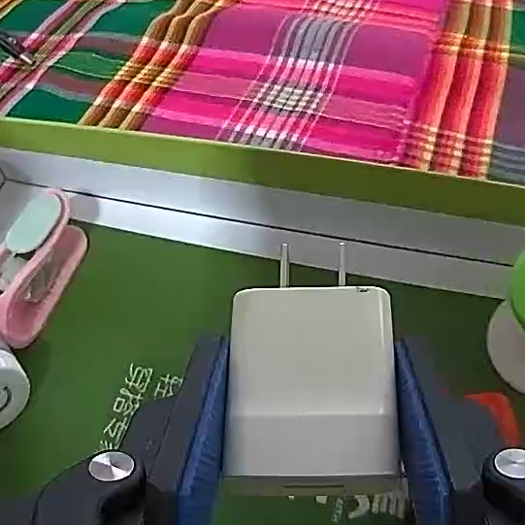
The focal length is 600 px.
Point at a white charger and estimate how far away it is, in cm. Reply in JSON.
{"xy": [313, 387], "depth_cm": 10.6}
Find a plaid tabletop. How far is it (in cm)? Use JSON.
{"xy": [341, 38], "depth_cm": 24.3}
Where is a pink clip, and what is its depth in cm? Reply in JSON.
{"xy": [22, 275], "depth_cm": 15.8}
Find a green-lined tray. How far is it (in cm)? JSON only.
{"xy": [271, 173], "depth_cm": 16.8}
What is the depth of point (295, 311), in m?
0.116
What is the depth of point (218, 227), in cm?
18.8
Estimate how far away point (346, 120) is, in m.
0.218
